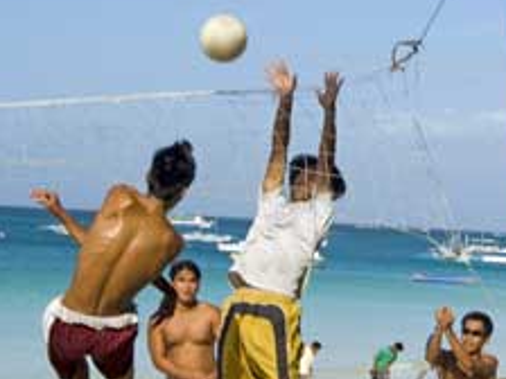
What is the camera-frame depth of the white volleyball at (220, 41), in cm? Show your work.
Opposite edges: (223, 13), (223, 63)
True size parallel to the image plane ~ 25.2 cm
Size in the image = 63 - 13 = 50 px
Focal length ~ 1220 px
Distance from the camera = focal length * true size / size in the image = 1220 * 25.2 / 50 = 614.9 cm
